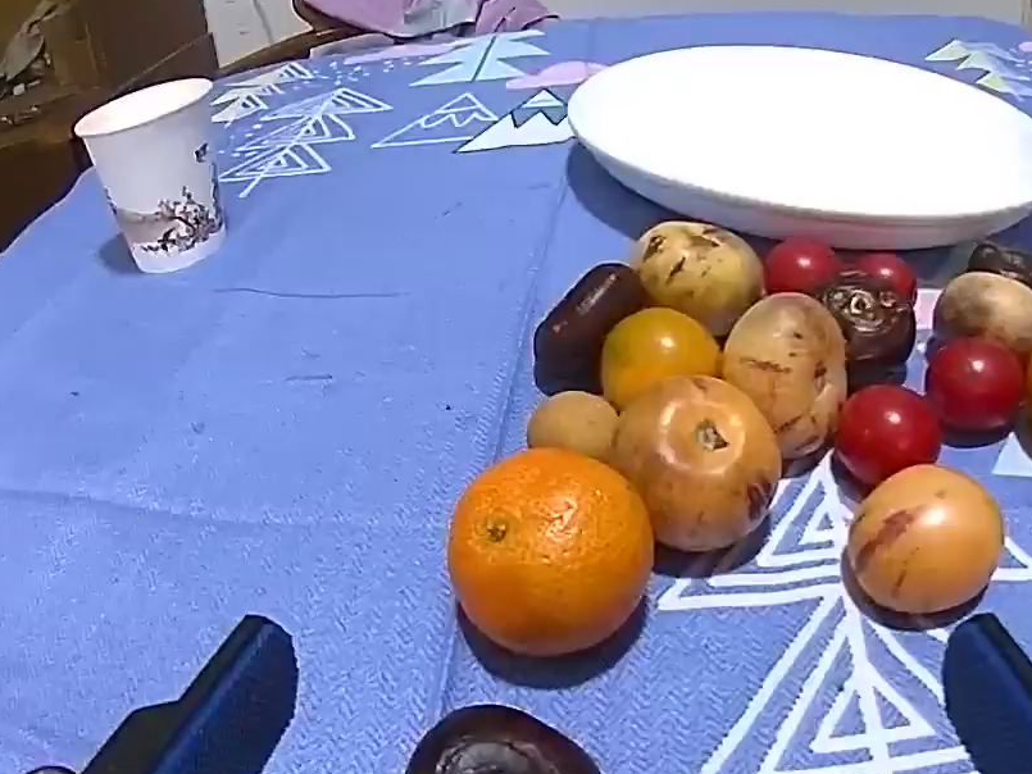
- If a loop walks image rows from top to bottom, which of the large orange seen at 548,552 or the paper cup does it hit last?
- The large orange
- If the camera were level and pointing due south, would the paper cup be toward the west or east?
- East
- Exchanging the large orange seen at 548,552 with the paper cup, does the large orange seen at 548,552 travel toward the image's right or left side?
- Left
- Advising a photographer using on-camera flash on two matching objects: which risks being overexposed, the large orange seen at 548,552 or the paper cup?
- The large orange
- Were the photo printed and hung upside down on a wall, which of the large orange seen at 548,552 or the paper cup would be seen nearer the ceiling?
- The large orange
